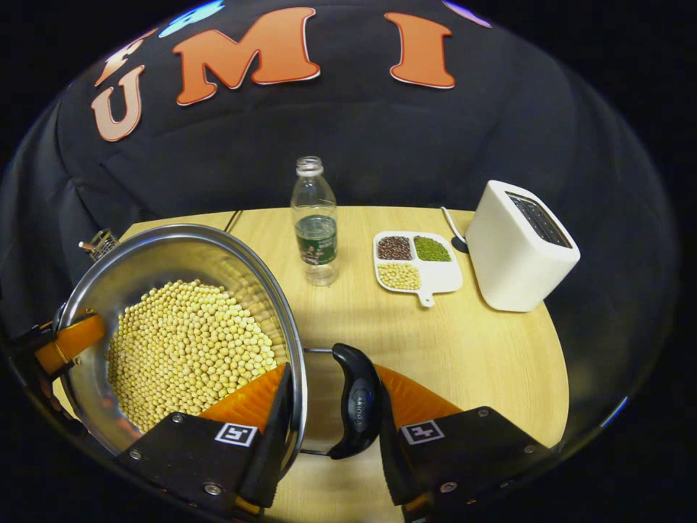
Prompt: Of the spot at (202, 285) and the spot at (251, 357), which has the smaller depth?
Response: spot at (251, 357)

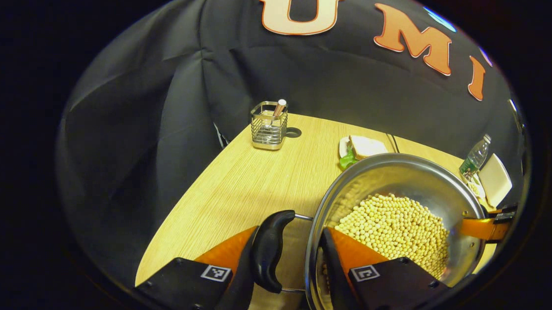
Prompt: Of the steel pot located at (399, 175) and the spot at (349, 121), which has the smaller depth?
Response: steel pot located at (399, 175)

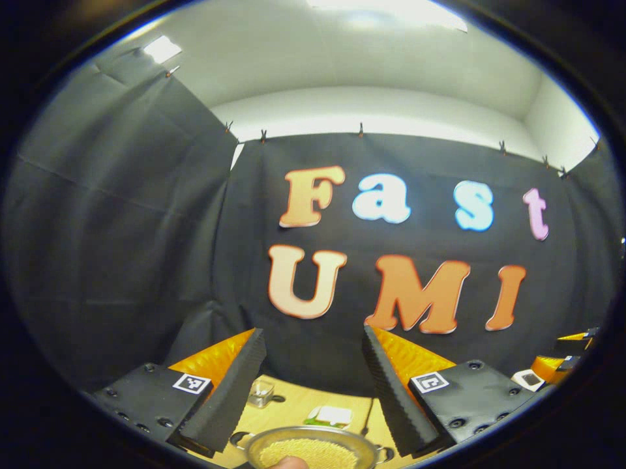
Prompt: Of the spot at (371, 354) and the spot at (325, 339), which has the smaller depth?
Response: spot at (371, 354)

